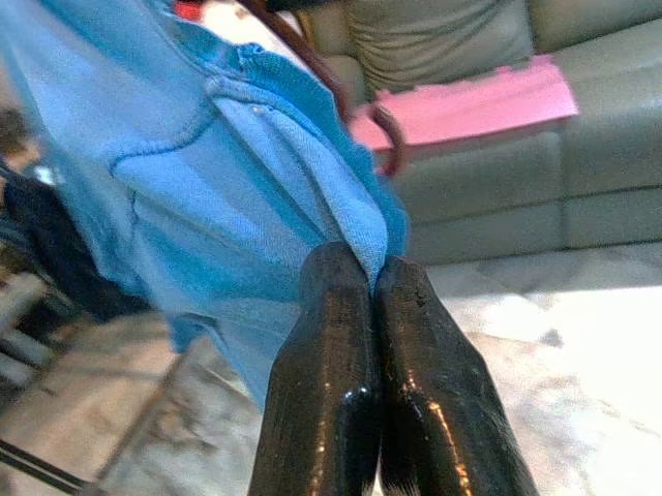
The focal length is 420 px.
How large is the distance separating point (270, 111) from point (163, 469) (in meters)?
1.192

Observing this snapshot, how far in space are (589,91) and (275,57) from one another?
3.206ft

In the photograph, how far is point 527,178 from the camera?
34.85 inches

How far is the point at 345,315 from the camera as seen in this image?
0.218 ft

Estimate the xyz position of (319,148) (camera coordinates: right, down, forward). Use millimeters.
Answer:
(-4, -25, 105)

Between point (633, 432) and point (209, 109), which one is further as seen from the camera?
point (633, 432)

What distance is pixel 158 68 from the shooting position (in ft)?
0.428

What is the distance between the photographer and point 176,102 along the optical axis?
0.128 meters

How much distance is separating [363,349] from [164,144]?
0.098 metres

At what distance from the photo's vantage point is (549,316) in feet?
3.162

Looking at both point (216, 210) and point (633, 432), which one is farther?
point (633, 432)

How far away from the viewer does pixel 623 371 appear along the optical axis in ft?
2.723

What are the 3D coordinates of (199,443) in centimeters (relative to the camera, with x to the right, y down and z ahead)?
(-34.6, 50.4, 107.1)

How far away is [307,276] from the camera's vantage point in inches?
3.26

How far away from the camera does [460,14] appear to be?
1.113m

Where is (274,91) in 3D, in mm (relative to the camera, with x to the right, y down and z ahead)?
(-16, -42, 114)

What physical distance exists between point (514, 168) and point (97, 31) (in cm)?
86.8

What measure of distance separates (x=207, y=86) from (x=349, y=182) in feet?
0.169

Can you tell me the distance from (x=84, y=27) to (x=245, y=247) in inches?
3.99

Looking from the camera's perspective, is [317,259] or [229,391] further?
[229,391]

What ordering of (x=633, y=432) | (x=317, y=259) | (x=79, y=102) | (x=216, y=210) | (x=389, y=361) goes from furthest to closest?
(x=633, y=432), (x=79, y=102), (x=216, y=210), (x=317, y=259), (x=389, y=361)

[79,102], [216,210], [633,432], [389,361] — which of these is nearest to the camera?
[389,361]

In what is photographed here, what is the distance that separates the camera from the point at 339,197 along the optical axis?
0.097m
